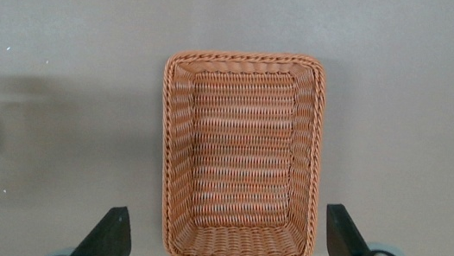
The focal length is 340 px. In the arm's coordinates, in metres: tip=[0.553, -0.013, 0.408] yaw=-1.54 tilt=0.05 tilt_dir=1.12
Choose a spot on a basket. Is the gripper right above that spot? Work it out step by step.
Basket: at (243, 113)
Going straight down, the gripper lands at: (252, 102)
Gap right in the image ≈ -0.015 m
Gap up in the image ≈ -0.019 m
Image right, in the arm's axes = (cos(yaw), sin(yaw)) = (cos(-1.54), sin(-1.54)) = (0.031, -1.000)
Image up, in the arm's axes = (-sin(yaw), cos(yaw)) = (1.000, 0.031)
Move = gap right × image right + gap up × image up = -0.015 × (0.031, -1.000) + (-0.019) × (1.000, 0.031) = (-0.019, 0.014) m
New position = tip + move = (0.553, -0.013) + (-0.019, 0.014) = (0.534, 0.001) m
Length of the move = √((-0.019)² + 0.014²) = 0.024 m
Lined up (within 0.02 m)? 0.024 ≥ 0.02, so no
